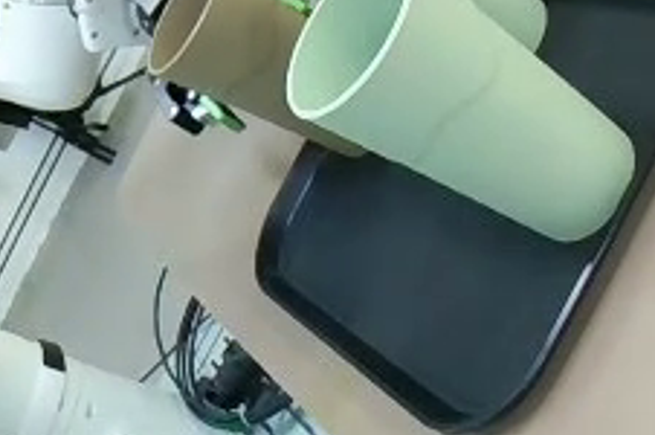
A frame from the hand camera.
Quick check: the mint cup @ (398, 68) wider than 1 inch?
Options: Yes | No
Yes
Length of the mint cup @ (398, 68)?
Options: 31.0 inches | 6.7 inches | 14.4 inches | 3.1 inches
6.7 inches
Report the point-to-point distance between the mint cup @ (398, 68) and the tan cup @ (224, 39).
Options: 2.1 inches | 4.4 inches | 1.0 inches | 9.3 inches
9.3 inches
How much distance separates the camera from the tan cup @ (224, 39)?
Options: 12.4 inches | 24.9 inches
24.9 inches
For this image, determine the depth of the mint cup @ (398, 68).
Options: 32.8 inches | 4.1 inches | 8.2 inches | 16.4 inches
16.4 inches
